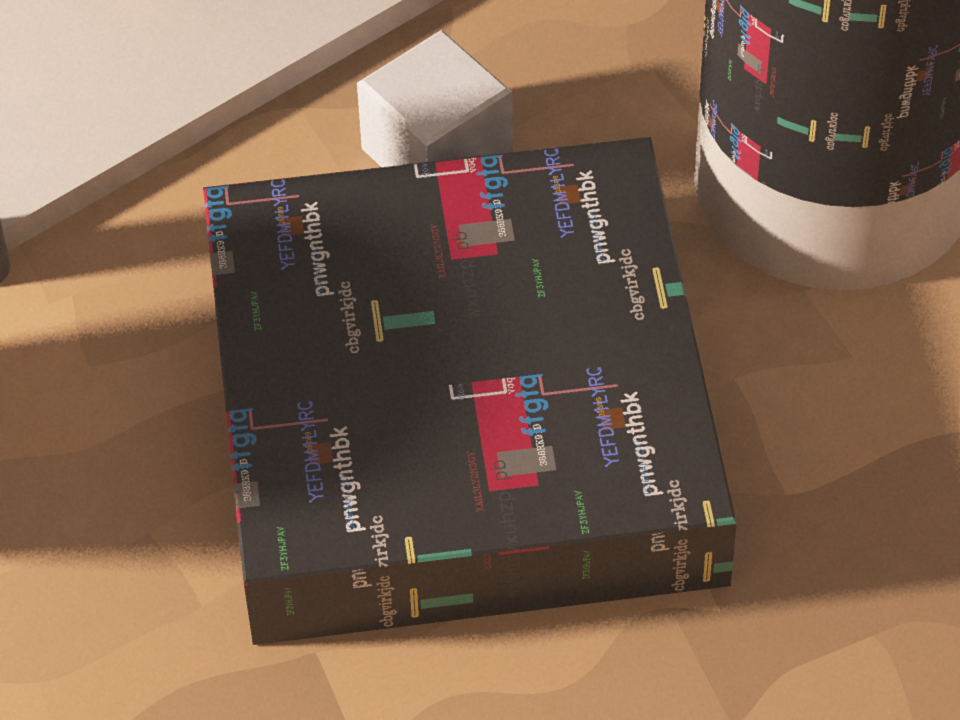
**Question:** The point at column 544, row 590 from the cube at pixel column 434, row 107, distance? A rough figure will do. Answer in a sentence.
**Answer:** The estimated distance from the cube at pixel column 434, row 107 to the point at column 544, row 590 is 6 inches.

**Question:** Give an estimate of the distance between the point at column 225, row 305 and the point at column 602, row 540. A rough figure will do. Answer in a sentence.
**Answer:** Between the point at column 225, row 305 and the point at column 602, row 540, the distance is 5 inches.

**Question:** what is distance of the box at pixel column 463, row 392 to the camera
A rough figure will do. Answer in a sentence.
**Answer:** From where the picture was taken, the box at pixel column 463, row 392 is about 34 inches away.

